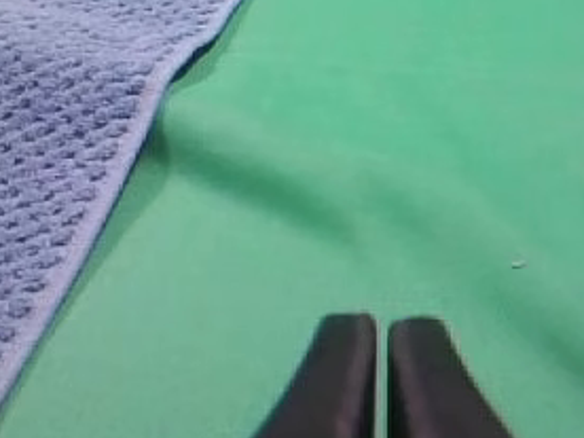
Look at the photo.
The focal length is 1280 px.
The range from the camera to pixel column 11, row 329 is 32.4 cm.
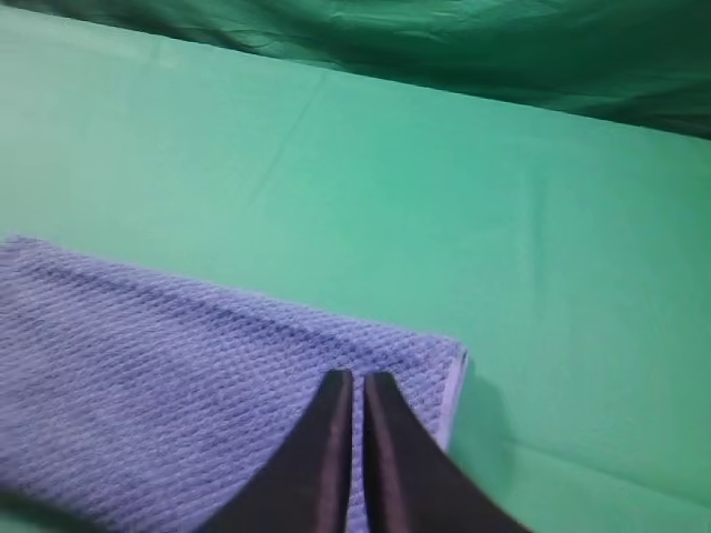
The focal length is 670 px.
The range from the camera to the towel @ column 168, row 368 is 48.8 cm.
